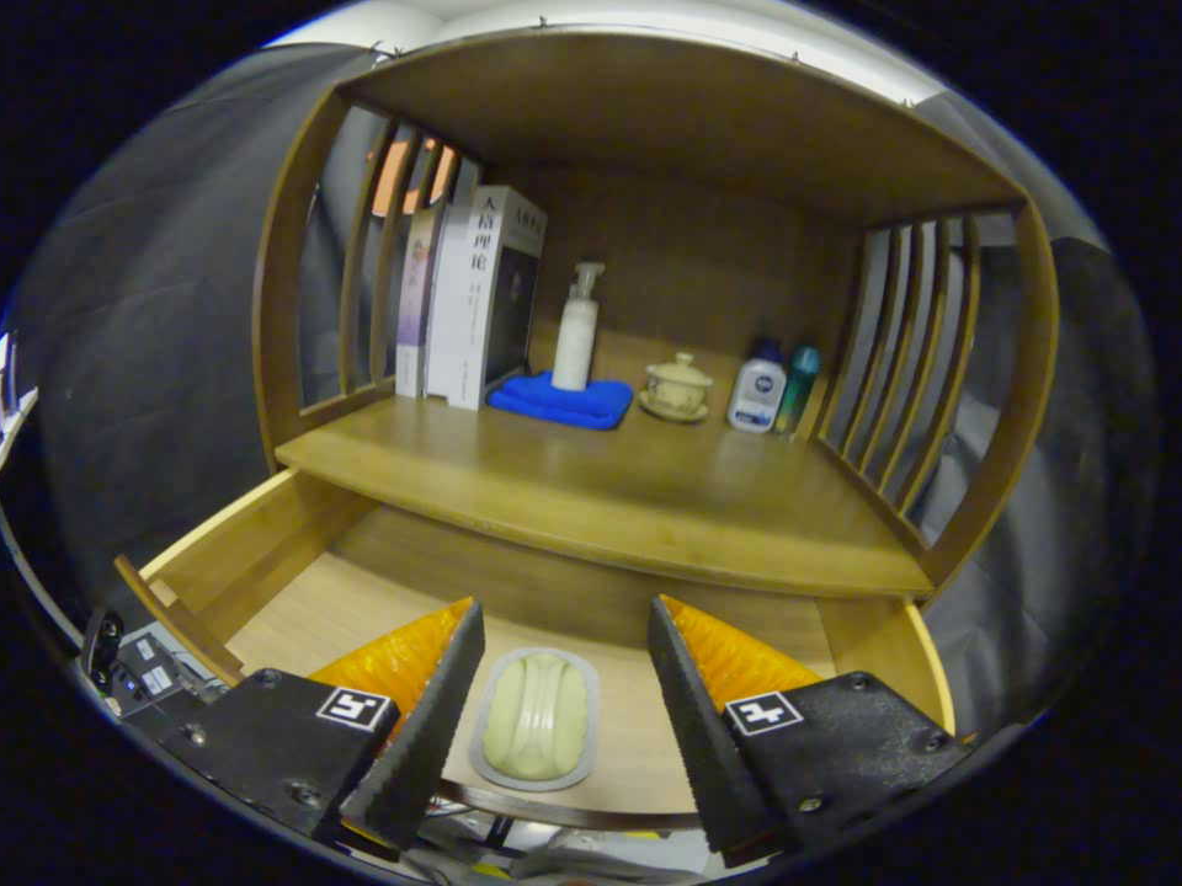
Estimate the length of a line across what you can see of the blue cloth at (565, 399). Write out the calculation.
Physical span: about 14.2 cm
Opposite edges: (496, 390), (627, 408)
Apparent span = sqrt((627 - 496)^2 + (408 - 390)^2) = 132 px
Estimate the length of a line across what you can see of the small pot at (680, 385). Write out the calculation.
Physical span: about 7.5 cm
Opposite edges: (648, 385), (712, 385)
Apparent span = 712 - 648 = 64 px
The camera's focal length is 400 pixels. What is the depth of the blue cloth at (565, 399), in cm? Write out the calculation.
Depth = focal length * physical span / apparent span = 400 * 14.2 / 132 = 43.0 cm
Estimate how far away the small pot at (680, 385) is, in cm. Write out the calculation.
Depth = focal length * physical span / apparent span = 400 * 7.5 / 64 = 46.9 cm
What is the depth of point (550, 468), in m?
0.310
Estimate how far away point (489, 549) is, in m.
0.371
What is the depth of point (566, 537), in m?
0.230
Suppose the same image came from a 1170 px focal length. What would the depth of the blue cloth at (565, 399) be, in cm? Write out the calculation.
Depth = focal length * physical span / apparent span = 1170 * 14.2 / 132 = 125.9 cm
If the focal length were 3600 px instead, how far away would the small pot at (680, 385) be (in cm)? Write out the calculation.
Depth = focal length * physical span / apparent span = 3600 * 7.5 / 64 = 421.9 cm
